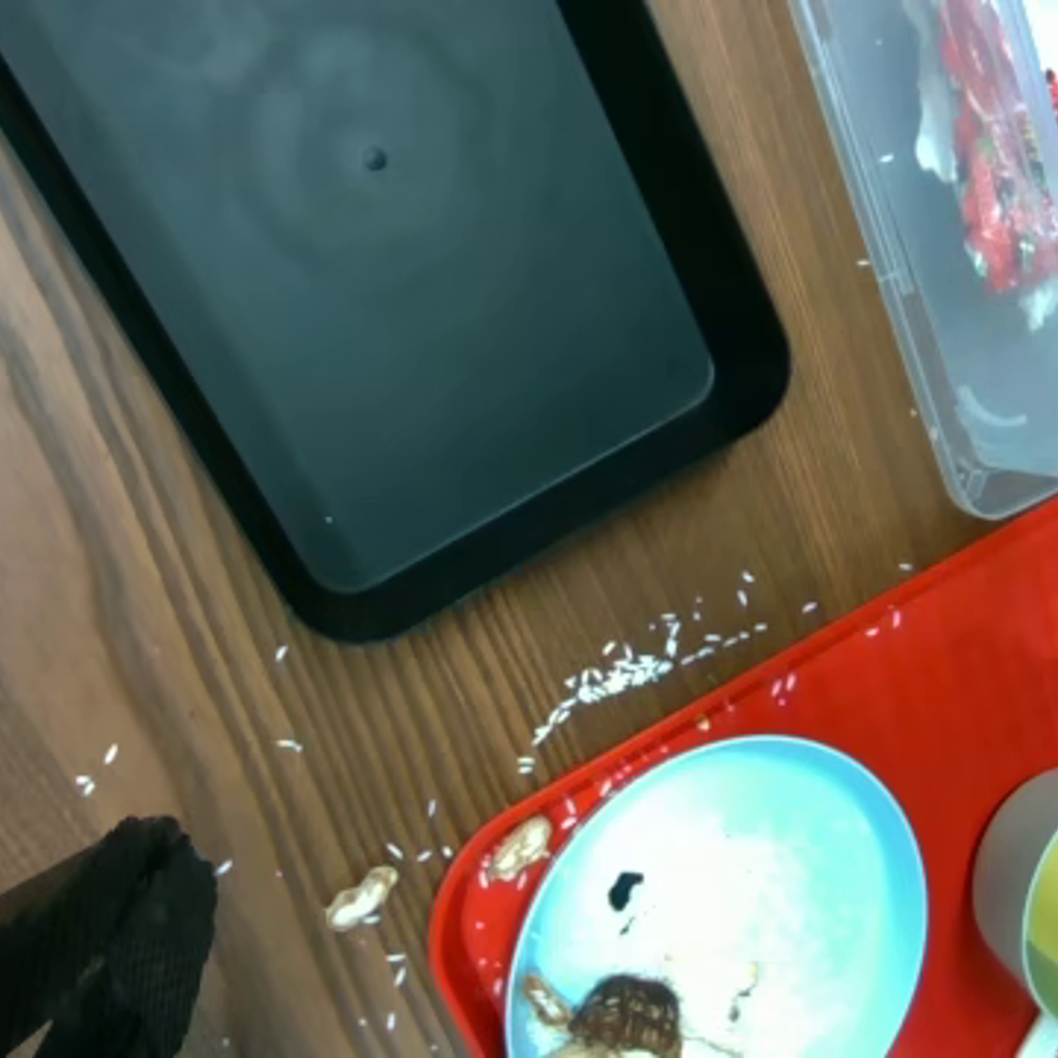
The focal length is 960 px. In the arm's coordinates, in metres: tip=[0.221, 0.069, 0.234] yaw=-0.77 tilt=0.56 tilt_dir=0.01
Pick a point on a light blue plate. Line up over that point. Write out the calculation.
Light blue plate: at (759, 827)
Where the gripper would land: (358, 577)
Error right in the image ~ 0.153 m
Error up in the image ~ -0.108 m
Image right, in the arm's axes = (cos(yaw), sin(yaw)) = (cos(-0.77), sin(-0.77)) = (0.718, -0.696)
Image up, in the arm's axes = (-sin(yaw), cos(yaw)) = (0.696, 0.718)
Move = error right * image right + error up * image up = 0.153 * (0.718, -0.696) + (-0.108) * (0.696, 0.718) = (0.035, -0.184) m
Target = tip + move = (0.221, 0.069) + (0.035, -0.184) = (0.256, -0.115) m
Length of the move = sqrt(0.035**2 + (-0.184)**2) = 0.187 m
Lined up to begin with (within 0.02 m)? 0.187 >= 0.02, so no
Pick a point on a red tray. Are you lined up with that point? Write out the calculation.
Red tray: at (1038, 659)
Where the gripper would land: (358, 577)
Error right in the image ~ 0.307 m
Error up in the image ~ -0.052 m
Image right, in the arm's axes = (cos(yaw), sin(yaw)) = (cos(-0.77), sin(-0.77)) = (0.718, -0.696)
Image up, in the arm's axes = (-sin(yaw), cos(yaw)) = (0.696, 0.718)
Move = error right * image right + error up * image up = 0.307 * (0.718, -0.696) + (-0.052) * (0.696, 0.718) = (0.184, -0.251) m
Target = tip + move = (0.221, 0.069) + (0.184, -0.251) = (0.405, -0.182) m
Length of the move = sqrt(0.184**2 + (-0.251)**2) = 0.311 m
Lined up (within 0.02 m)? 0.311 >= 0.02, so no
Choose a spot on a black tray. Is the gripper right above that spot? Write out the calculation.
Black tray: at (386, 201)
Where the gripper would land: (358, 577)
Error right in the image ~ 0.010 m
Error up in the image ~ 0.125 m
Image right, in the arm's axes = (cos(yaw), sin(yaw)) = (cos(-0.77), sin(-0.77)) = (0.718, -0.696)
Image up, in the arm's axes = (-sin(yaw), cos(yaw)) = (0.696, 0.718)
Move = error right * image right + error up * image up = 0.010 * (0.718, -0.696) + 0.125 * (0.696, 0.718) = (0.094, 0.083) m
Target = tip + move = (0.221, 0.069) + (0.094, 0.083) = (0.315, 0.152) m
Length of the move = sqrt(0.094**2 + 0.083**2) = 0.125 m
Lined up (within 0.02 m)? 0.125 >= 0.02, so no
